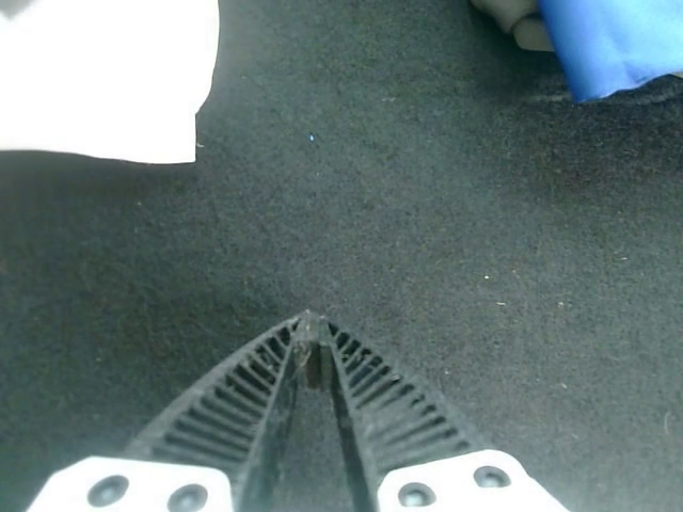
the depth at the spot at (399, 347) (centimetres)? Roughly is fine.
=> About 16 cm.
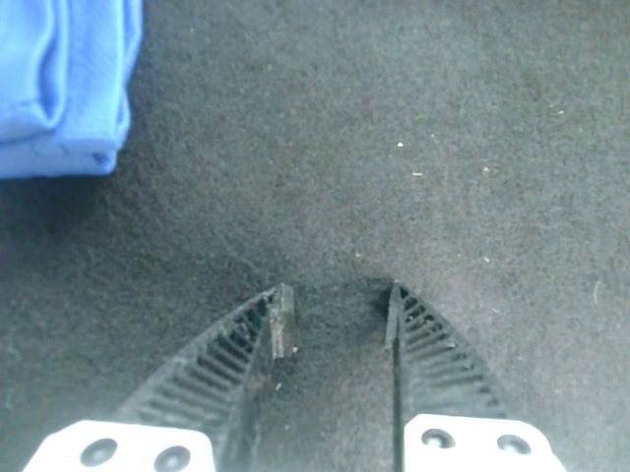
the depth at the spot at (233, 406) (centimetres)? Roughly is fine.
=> About 9 cm.
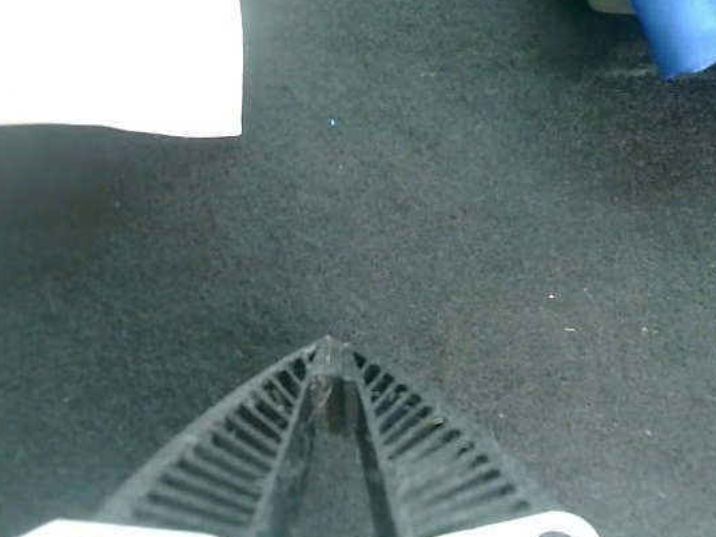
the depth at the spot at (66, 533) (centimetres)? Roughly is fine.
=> About 8 cm.
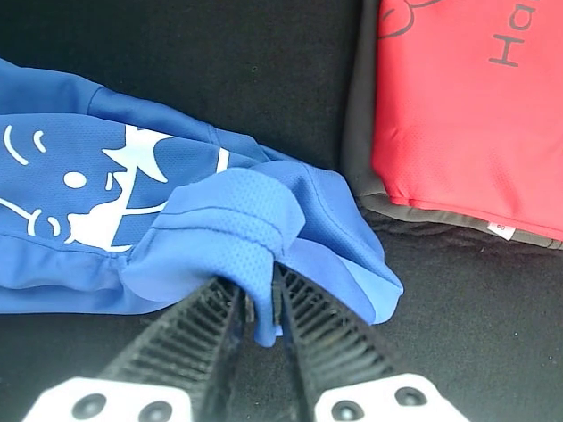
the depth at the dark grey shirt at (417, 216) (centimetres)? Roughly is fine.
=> About 24 cm.
